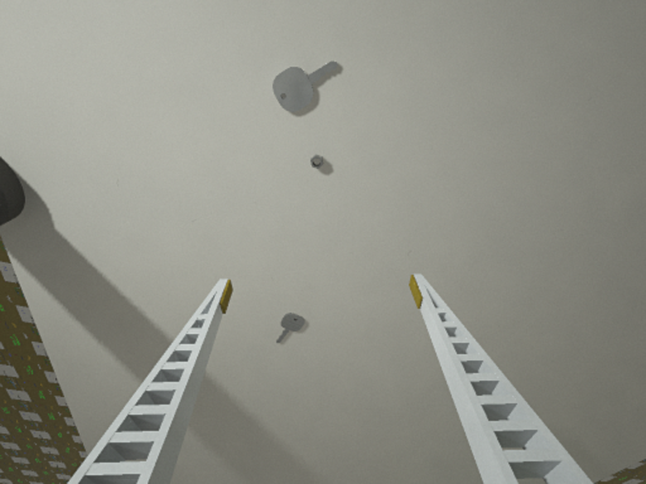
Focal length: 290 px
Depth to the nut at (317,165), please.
24.2 cm

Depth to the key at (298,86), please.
21.0 cm

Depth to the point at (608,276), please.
30.7 cm

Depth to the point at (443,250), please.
29.1 cm

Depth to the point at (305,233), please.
28.2 cm

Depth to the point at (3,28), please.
19.6 cm

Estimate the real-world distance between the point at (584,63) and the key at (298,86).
19.9 cm

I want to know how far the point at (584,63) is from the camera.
20.3 cm

